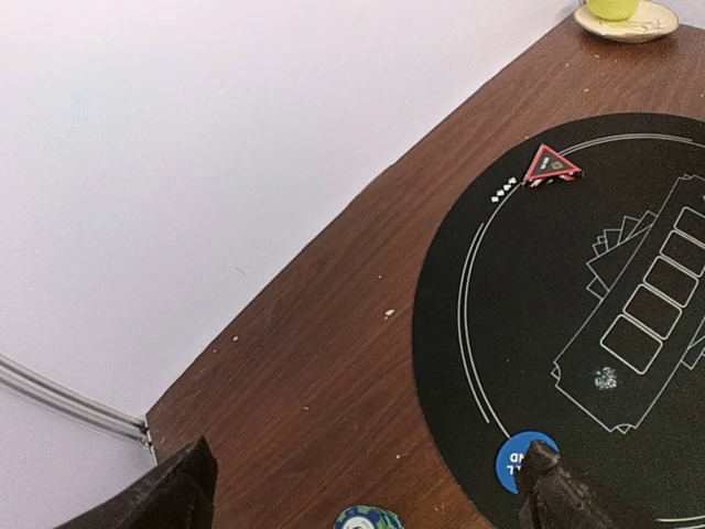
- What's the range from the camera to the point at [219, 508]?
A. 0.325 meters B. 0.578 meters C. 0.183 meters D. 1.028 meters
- A. 0.325 meters
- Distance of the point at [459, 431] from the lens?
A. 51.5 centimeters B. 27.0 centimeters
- B. 27.0 centimeters
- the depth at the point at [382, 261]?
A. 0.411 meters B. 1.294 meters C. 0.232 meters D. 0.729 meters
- A. 0.411 meters
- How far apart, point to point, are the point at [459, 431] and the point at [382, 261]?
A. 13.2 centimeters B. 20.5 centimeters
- B. 20.5 centimeters
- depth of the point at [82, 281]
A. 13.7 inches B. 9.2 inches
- A. 13.7 inches
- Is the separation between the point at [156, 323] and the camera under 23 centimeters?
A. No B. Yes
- A. No
